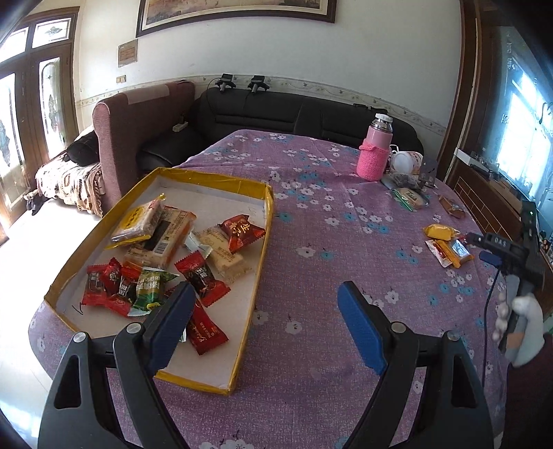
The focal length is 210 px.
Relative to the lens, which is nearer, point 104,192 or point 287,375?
point 287,375

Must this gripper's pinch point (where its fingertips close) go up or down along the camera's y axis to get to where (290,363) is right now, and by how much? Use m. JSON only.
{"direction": "down", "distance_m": 0.100}

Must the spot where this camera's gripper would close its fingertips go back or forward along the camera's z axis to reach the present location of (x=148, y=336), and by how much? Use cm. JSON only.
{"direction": "back", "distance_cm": 6.7}

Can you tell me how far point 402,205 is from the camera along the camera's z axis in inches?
17.38

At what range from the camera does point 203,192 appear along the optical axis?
1.220 ft

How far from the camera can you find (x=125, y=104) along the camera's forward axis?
89.1 centimetres

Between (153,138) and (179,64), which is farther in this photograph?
(179,64)

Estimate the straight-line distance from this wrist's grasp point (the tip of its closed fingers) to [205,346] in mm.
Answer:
109

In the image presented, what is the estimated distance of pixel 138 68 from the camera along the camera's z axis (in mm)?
1442

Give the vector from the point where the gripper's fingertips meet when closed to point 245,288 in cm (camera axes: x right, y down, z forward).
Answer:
(-2.4, 3.7, 11.2)

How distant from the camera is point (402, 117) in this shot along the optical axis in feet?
4.42

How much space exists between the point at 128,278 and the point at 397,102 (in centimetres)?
199.1

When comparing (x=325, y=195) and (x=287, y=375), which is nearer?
(x=287, y=375)

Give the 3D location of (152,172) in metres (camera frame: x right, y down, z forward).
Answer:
(-0.205, -0.098, 0.339)

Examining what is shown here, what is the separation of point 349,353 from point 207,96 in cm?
176.0

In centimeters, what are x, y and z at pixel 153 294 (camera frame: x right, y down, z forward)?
(-11.2, 6.7, 18.4)

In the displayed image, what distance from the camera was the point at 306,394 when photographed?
15.1 centimetres

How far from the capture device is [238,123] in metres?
1.45

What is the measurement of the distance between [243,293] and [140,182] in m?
0.25

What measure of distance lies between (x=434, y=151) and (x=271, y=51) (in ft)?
5.42

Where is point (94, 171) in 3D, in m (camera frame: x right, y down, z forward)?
(-1.236, -0.402, 1.133)

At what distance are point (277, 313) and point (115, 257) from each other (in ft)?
0.73

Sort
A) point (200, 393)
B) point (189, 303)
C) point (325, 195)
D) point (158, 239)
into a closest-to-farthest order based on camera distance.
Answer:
point (189, 303)
point (200, 393)
point (158, 239)
point (325, 195)

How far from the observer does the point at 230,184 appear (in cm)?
36.5

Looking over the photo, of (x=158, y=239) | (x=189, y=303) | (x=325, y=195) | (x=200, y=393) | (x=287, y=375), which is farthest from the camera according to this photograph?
(x=325, y=195)

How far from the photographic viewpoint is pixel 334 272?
0.28m

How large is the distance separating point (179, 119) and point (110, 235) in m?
1.57
